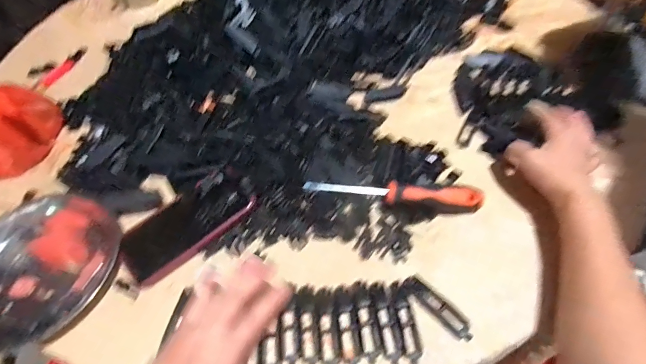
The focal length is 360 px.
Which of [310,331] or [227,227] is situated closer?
[310,331]

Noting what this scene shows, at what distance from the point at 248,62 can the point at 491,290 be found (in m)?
0.490

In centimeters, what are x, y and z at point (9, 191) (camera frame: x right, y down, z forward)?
(-44.1, 1.3, 49.3)

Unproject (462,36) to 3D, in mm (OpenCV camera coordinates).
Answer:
(241, -253, 624)

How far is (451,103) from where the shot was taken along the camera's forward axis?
54.6 cm

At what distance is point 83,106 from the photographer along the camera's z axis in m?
0.582

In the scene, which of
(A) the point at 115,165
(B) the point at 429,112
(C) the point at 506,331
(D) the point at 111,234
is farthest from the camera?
(B) the point at 429,112

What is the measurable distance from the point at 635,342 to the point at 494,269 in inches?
5.09

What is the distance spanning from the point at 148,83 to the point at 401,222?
1.520 ft

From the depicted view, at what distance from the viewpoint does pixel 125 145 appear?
499 millimetres

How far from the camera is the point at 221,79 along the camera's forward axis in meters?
0.595

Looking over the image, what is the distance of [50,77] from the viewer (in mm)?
657

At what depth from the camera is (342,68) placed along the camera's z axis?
57.0cm

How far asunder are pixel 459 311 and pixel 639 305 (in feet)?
0.450

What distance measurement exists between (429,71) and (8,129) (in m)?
0.629

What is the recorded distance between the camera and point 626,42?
0.508 metres

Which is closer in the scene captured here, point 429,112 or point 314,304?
point 314,304

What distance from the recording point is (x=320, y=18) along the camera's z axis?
0.577 meters

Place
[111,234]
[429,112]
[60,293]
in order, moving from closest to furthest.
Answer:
1. [60,293]
2. [111,234]
3. [429,112]

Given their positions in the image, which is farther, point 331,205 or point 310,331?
point 331,205

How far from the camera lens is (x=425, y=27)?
0.607 meters

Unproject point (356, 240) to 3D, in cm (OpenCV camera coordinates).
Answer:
(3.8, 6.8, 41.6)

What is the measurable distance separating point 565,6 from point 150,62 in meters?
0.758
